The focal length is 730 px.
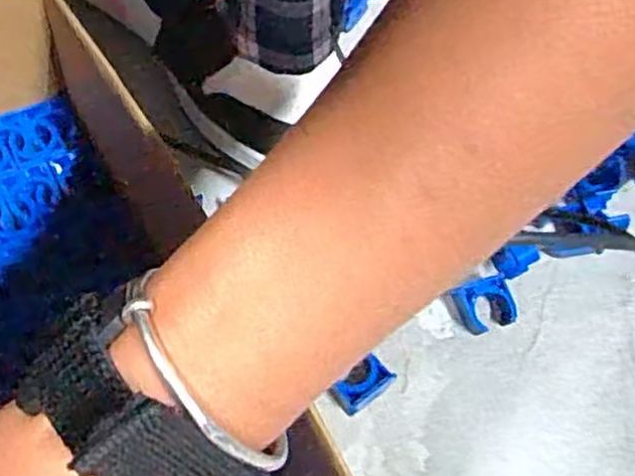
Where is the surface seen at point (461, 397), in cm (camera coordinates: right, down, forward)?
(7.0, 7.8, 38.3)

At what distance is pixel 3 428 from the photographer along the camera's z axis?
6.62 inches

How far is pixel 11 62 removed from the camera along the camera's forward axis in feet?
1.095

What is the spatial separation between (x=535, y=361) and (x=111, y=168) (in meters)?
0.241

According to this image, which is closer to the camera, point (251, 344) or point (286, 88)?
point (251, 344)

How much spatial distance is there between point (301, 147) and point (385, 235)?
0.086ft

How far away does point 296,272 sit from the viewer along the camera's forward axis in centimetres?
15.7

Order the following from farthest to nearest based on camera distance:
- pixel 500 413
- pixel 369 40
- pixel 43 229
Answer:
pixel 500 413 → pixel 43 229 → pixel 369 40

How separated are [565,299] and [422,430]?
0.109 meters

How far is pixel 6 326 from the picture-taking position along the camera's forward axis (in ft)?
1.066

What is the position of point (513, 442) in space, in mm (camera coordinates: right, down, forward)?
(94, 98, 379)

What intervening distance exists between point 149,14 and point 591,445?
0.316 m

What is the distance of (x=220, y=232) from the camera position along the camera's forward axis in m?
0.161

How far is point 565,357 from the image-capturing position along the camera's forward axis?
1.311ft

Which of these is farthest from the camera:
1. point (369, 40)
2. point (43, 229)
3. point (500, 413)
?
point (500, 413)

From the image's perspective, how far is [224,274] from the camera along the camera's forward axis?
0.158 m

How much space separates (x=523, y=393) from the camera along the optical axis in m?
0.390

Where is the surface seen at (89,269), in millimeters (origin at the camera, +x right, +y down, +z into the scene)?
(-111, 15, 345)

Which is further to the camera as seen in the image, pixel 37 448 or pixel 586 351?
pixel 586 351

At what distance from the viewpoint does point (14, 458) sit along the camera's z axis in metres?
0.164

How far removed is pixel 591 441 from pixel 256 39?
26.0 centimetres

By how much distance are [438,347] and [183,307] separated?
25.0 cm
